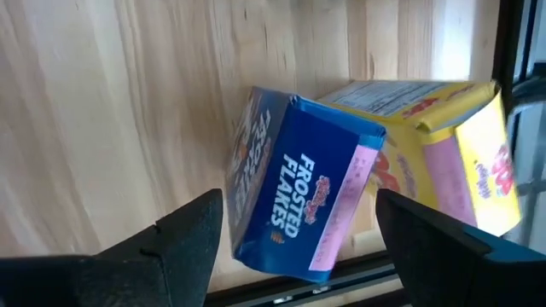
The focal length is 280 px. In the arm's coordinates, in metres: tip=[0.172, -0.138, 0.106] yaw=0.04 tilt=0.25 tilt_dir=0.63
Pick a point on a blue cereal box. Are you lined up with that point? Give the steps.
Blue cereal box: at (294, 205)
Going straight down, the gripper lands at: (305, 201)
Gap right in the image ≈ -0.007 m
Gap up in the image ≈ 0.003 m
Image right, in the arm's axes = (cos(yaw), sin(yaw)) = (cos(0.04), sin(0.04)) = (0.999, 0.040)
Image up, in the arm's axes = (-sin(yaw), cos(yaw)) = (-0.040, 0.999)
Move = gap right × image right + gap up × image up = -0.007 × (0.999, 0.040) + 0.003 × (-0.040, 0.999) = (-0.007, 0.003) m
Target = tip + move = (0.172, -0.138) + (-0.007, 0.003) = (0.165, -0.135) m
Distance to move = √((-0.007)² + 0.003²) = 0.008 m
Lined up (within 0.02 m)? 0.008 < 0.02, so yes
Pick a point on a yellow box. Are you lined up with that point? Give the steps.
Yellow box: at (444, 153)
Going straight down, the gripper lands at: (305, 201)
Gap right in the image ≈ 0.057 m
Gap up in the image ≈ 0.019 m
Image right, in the arm's axes = (cos(yaw), sin(yaw)) = (cos(0.04), sin(0.04)) = (0.999, 0.040)
Image up, in the arm's axes = (-sin(yaw), cos(yaw)) = (-0.040, 0.999)
Move = gap right × image right + gap up × image up = 0.057 × (0.999, 0.040) + 0.019 × (-0.040, 0.999) = (0.056, 0.021) m
Target = tip + move = (0.172, -0.138) + (0.056, 0.021) = (0.228, -0.117) m
Distance to move = √(0.056² + 0.021²) = 0.060 m
Lined up (within 0.02 m)? 0.060 ≥ 0.02, so no
